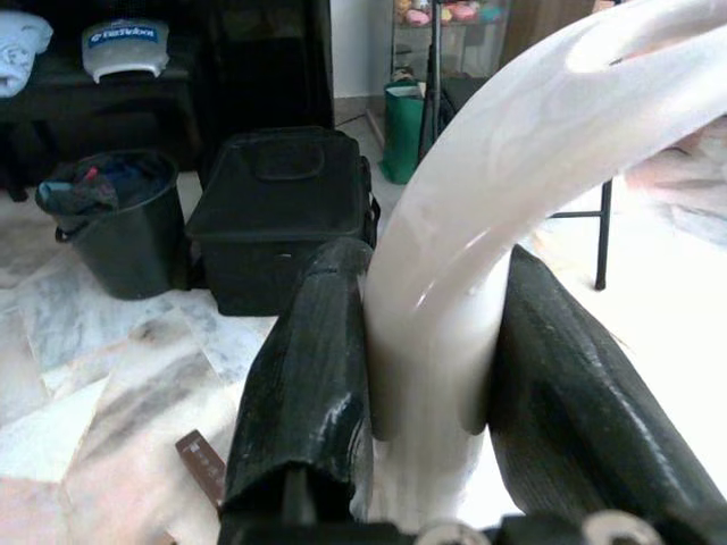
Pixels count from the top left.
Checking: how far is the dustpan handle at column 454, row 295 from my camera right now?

About 6cm.

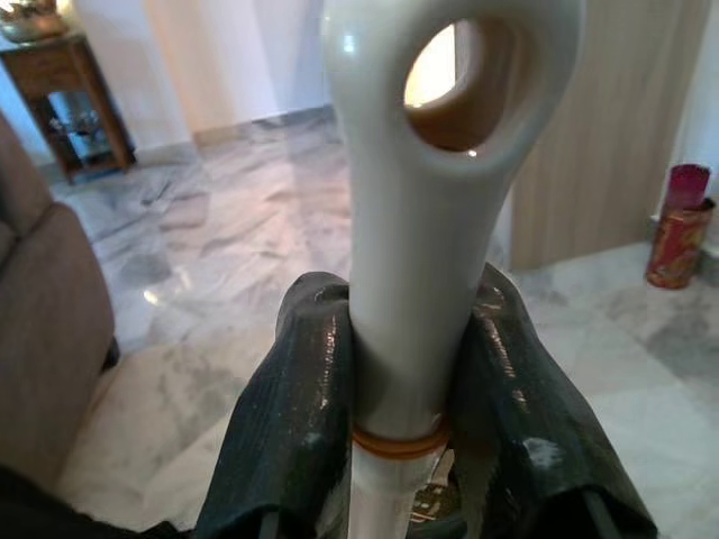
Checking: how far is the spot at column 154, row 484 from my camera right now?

About 90cm.

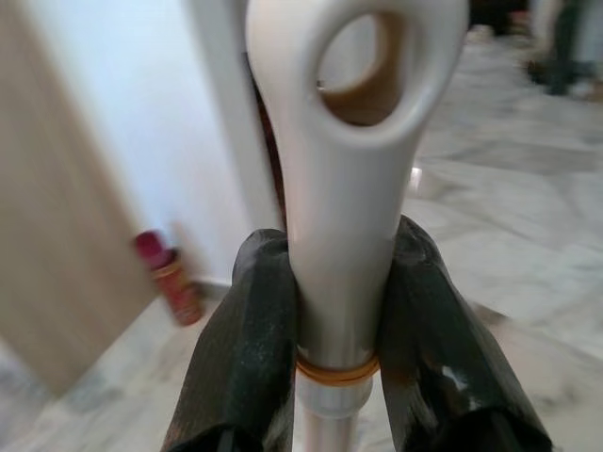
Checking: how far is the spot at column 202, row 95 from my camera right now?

About 90cm.

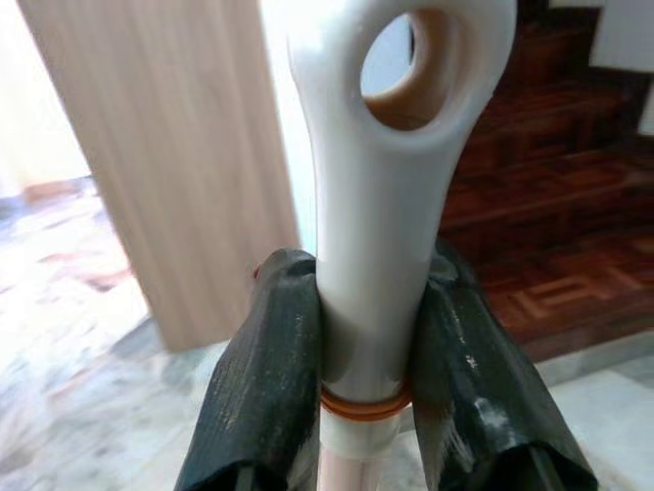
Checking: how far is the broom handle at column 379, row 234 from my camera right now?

About 6cm.

